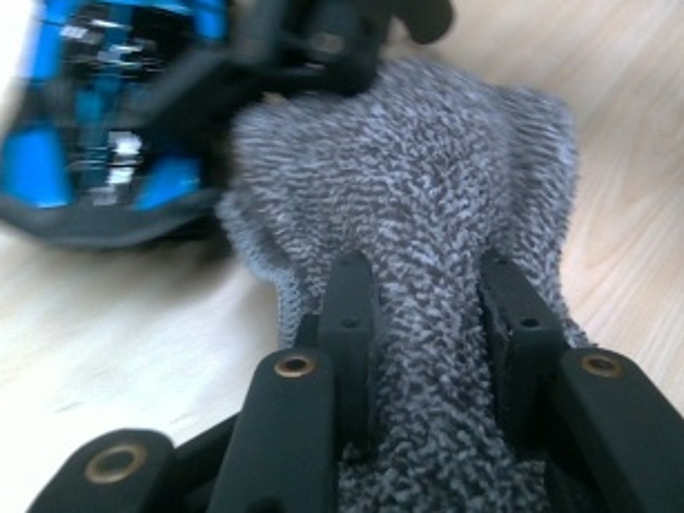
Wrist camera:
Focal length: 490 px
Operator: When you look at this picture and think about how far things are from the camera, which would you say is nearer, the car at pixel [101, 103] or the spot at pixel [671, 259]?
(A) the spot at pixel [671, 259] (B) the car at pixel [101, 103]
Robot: B
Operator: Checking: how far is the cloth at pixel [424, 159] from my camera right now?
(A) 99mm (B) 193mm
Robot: A
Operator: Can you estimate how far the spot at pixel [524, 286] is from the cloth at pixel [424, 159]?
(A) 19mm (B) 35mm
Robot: B
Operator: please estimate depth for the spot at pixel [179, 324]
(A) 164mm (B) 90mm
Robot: A
